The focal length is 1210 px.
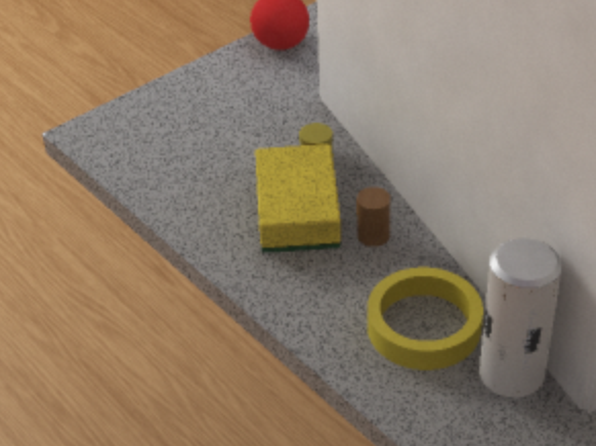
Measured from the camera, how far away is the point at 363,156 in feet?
3.940

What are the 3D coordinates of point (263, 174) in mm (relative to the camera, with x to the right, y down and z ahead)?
(-32, -45, 1131)

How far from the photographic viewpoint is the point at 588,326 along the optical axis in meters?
0.899

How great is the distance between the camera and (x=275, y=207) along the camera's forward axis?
109.6 cm

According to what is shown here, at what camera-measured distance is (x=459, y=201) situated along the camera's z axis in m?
1.038

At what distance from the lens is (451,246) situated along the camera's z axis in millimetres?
1084

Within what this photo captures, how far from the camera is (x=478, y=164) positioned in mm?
984

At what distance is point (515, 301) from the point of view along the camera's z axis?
2.915 feet

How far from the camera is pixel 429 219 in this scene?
3.649ft

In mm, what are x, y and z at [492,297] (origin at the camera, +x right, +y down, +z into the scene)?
(147, 56, 905)

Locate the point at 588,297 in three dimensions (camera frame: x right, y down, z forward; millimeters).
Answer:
(215, 55, 886)

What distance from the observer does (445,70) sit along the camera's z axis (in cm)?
98.4
